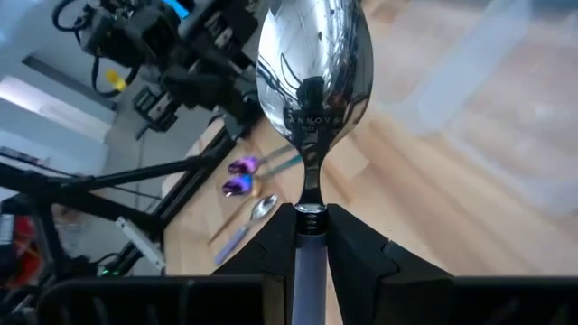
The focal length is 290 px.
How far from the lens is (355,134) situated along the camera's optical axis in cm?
43.1

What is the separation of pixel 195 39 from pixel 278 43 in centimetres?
34.8

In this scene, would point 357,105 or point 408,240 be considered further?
point 408,240

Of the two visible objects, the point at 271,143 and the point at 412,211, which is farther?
the point at 271,143

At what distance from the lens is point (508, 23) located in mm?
344

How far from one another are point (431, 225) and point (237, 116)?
1.467ft

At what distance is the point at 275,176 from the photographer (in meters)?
0.516

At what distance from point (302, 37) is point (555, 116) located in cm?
30.0

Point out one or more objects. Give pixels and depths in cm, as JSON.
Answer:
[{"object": "silver spoon", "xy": [315, 67], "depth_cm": 9.5}]

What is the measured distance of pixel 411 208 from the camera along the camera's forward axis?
325 mm

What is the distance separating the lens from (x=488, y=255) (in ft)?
0.846

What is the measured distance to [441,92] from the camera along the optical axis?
0.364 m

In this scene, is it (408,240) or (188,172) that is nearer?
(408,240)

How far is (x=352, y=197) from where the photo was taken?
0.385 meters

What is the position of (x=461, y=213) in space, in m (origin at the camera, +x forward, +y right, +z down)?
(0.287, 0.173, 0.048)

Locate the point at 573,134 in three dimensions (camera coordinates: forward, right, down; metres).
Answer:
(0.254, 0.251, -0.026)

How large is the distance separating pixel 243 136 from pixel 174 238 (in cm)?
27.8

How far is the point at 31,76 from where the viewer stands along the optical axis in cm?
467.5
